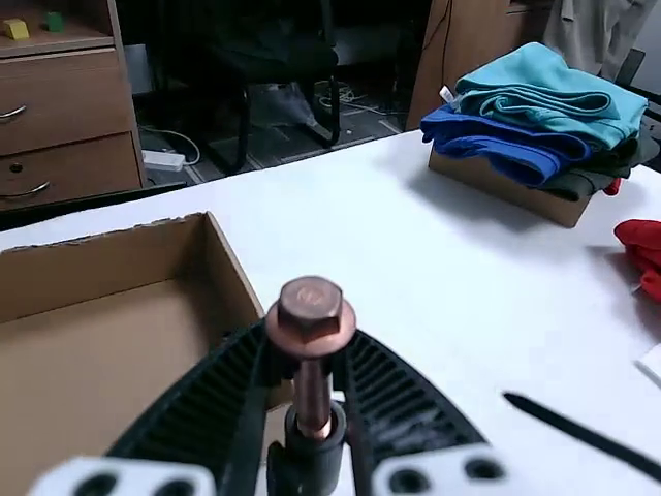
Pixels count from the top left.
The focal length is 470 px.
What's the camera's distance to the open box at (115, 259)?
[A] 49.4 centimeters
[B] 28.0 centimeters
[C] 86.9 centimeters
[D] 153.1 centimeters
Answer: B
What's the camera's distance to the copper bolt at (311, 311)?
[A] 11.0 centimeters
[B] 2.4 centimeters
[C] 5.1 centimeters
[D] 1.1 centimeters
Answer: A
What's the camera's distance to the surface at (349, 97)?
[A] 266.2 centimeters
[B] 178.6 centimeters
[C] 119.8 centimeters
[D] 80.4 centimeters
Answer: B
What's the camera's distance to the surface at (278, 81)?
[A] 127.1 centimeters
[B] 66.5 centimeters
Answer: A
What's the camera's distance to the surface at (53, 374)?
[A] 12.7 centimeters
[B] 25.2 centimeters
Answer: B
